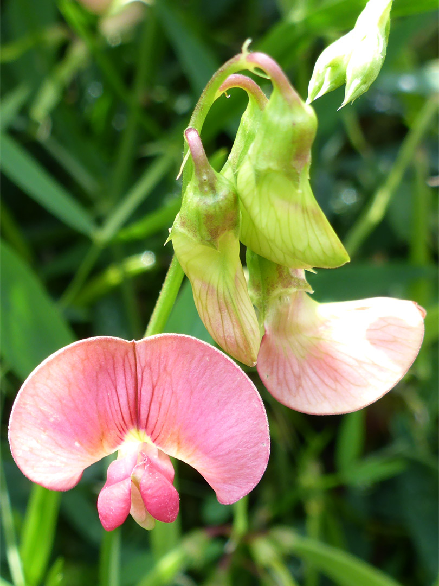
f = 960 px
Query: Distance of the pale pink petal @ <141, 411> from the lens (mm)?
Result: 79 millimetres.
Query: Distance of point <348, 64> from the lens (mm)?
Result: 77 millimetres.
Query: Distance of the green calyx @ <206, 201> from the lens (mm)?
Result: 74 millimetres.
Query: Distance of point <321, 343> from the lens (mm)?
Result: 88 millimetres.
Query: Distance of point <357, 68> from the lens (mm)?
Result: 76 millimetres.
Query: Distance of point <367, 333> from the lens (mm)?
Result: 87 millimetres.
